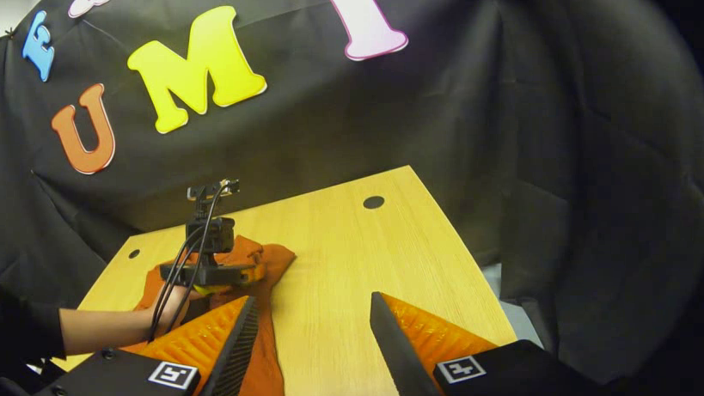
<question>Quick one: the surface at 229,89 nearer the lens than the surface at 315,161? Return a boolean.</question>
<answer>True</answer>
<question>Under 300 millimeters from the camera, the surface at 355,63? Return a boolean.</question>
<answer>False</answer>
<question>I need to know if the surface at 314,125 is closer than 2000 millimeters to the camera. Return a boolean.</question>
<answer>True</answer>
